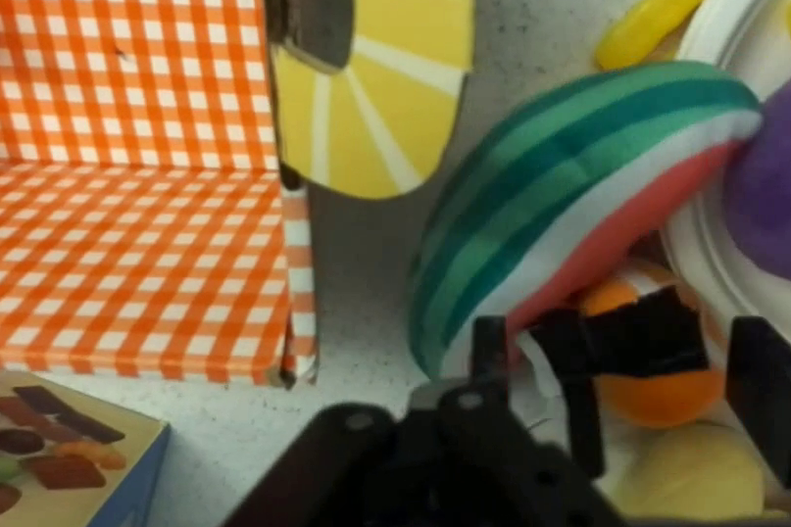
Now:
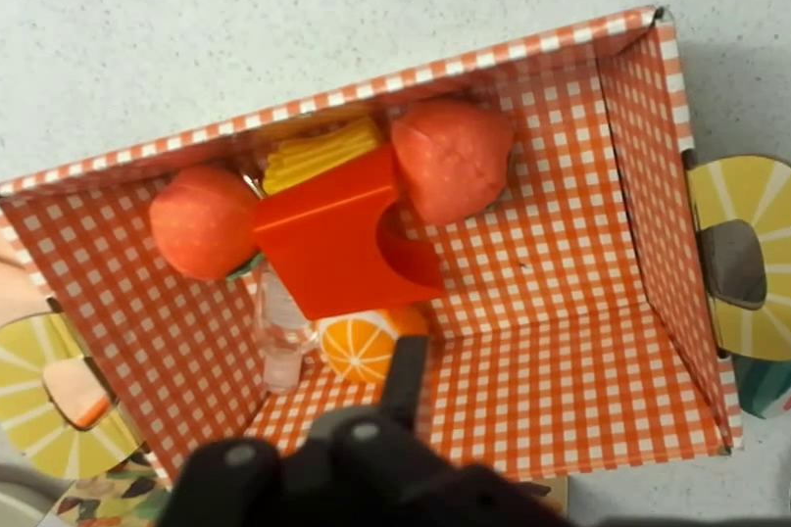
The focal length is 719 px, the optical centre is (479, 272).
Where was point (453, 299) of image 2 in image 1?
[8, 88]
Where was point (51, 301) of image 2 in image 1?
out of view
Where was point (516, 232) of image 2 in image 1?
out of view
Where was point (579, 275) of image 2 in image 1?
[208, 96]
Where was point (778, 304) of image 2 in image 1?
[371, 60]
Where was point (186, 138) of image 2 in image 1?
out of view
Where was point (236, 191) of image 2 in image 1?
out of view
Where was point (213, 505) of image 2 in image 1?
on the gripper
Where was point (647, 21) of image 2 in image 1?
out of view
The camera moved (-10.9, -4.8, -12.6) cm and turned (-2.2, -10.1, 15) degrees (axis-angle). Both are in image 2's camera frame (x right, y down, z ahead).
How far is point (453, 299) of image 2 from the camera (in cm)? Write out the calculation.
In image 1: (8, 88)
Lens distortion: small
Corrected for the turn = (8, 88) rotated by (2.2, 10.1, -15) degrees = (137, 179)
Shift in x = 137 − 453 = -316 px
Pixels from centre = 137 − 479 = -342 px
Depth = (focal length × move right − pixels from centre × move ahead) / shift = (719 × (-10.9) − (-342) × (-12.6)) / (-316) = (-7837.1 − 4309.2) / (-316) = -12146.3 / (-316) = 38.4 cm
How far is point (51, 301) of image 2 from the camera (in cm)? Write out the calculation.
In image 1: out of view, so can't triangulate
Depth by eye ≈ 30.3 cm
